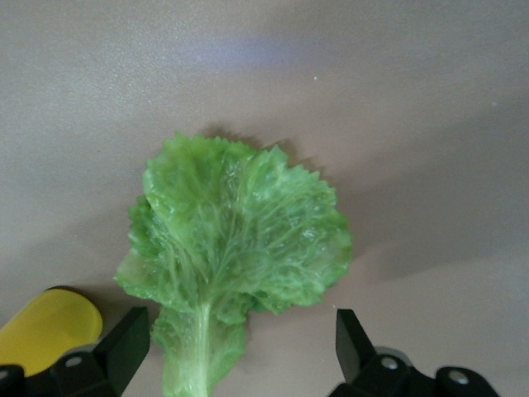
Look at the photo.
- Q: in the gripper's frame, how should the end effector translate to align with the green lettuce leaf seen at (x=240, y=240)?
[A] 0 cm to the left; 4 cm up [B] 0 cm to the left; 4 cm down
- [A]
